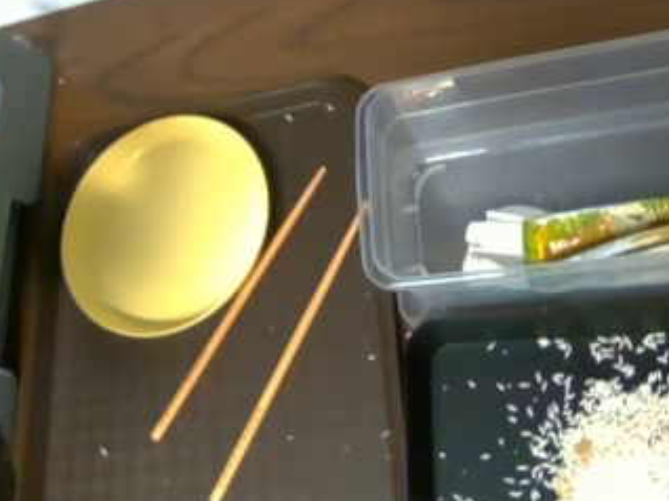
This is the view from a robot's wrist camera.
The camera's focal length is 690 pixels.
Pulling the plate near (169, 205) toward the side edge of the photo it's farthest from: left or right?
right
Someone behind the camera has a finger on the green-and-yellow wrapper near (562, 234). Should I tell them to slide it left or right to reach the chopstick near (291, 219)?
left
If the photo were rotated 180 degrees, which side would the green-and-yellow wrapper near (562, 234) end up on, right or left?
left
